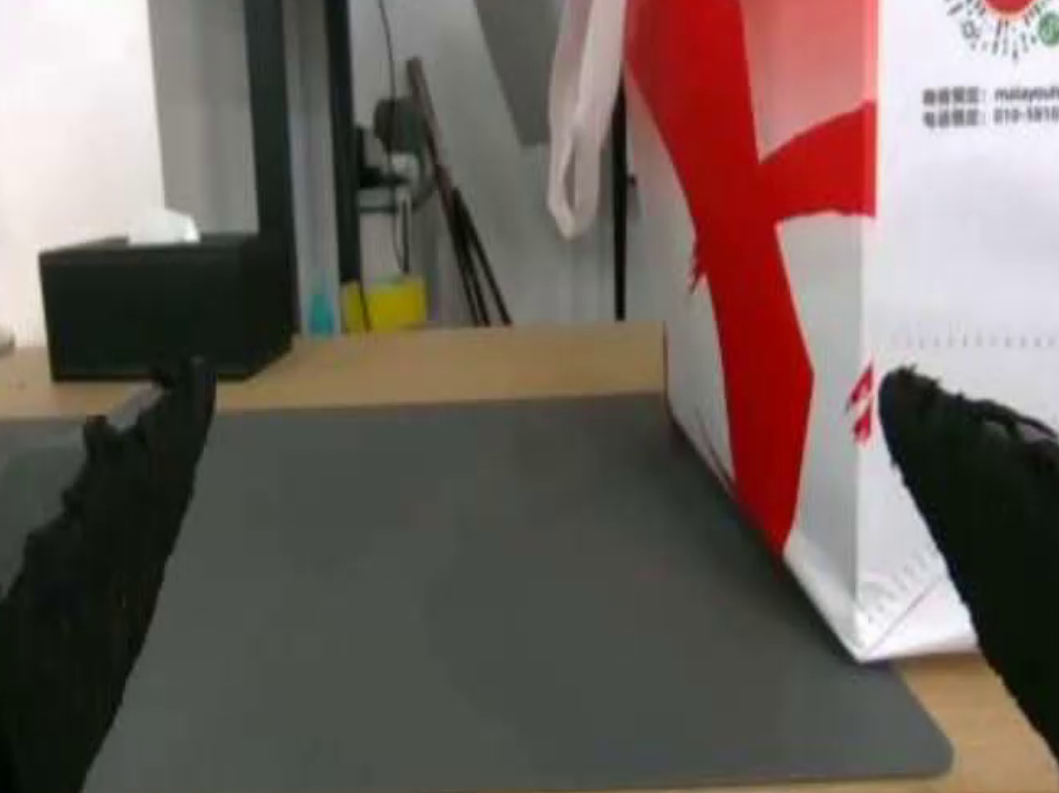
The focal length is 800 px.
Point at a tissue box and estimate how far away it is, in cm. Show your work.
Location: (132, 310)
Edge pixels: (45, 308), (294, 306)
Apparent span = √((294 − 45)² + (308 − 306)²) = 249 px
Actual span ≈ 22.6 cm
Depth = focal length × actual span / apparent span = 800 × 22.6 / 249 = 72.6 cm
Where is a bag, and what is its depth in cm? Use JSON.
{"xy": [909, 147], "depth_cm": 28.2}
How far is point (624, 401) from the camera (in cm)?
61.6
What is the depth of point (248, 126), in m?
1.087
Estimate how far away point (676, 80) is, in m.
0.354
